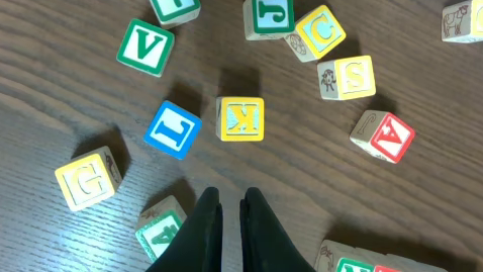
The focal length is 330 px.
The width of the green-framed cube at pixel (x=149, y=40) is 1.2 inches.
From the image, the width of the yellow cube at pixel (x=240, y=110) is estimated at 1.2 inches.
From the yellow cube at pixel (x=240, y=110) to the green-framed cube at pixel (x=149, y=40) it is 3.1 inches.
